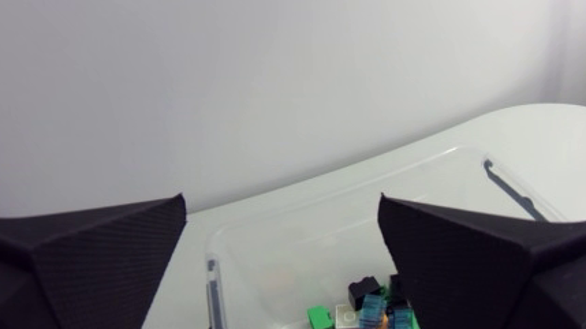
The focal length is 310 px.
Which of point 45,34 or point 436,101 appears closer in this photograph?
point 45,34

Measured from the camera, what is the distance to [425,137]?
633 millimetres

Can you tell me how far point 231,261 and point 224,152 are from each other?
0.277 meters

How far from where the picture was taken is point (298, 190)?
555 mm

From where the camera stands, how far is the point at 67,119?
396 mm

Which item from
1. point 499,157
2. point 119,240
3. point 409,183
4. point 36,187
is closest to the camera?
point 119,240

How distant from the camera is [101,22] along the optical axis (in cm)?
34.0

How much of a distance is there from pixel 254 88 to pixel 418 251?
421mm

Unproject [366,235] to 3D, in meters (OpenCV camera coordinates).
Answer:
(0.074, 0.072, 0.300)

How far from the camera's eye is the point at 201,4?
373 mm

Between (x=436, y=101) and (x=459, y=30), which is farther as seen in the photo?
(x=436, y=101)

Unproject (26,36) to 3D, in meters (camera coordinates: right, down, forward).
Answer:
(-0.399, -0.176, 0.304)

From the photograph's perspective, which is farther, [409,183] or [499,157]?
[499,157]

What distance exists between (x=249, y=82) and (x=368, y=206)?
0.905 ft

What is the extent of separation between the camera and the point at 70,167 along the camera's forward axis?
43.9 centimetres

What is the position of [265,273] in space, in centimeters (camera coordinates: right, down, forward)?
(-2.6, 10.7, 28.9)

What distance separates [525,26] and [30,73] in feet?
3.427

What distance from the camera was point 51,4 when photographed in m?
0.296

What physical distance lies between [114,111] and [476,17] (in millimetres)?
702

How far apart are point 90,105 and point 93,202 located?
19.5cm

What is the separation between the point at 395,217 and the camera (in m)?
0.096

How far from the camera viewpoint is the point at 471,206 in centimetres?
30.0

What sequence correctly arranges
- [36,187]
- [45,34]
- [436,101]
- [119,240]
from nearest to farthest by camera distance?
[119,240] < [45,34] < [36,187] < [436,101]
